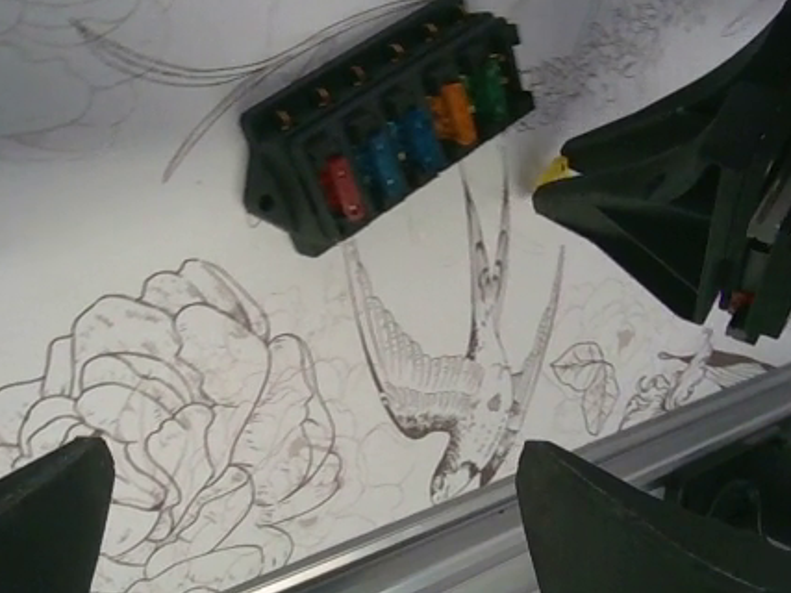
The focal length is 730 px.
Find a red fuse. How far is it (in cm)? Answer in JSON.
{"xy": [343, 195], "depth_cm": 21.4}
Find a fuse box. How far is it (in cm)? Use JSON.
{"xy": [360, 132], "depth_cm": 21.5}
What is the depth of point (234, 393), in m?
0.255
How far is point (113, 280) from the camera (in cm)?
21.9
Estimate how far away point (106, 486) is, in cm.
14.8
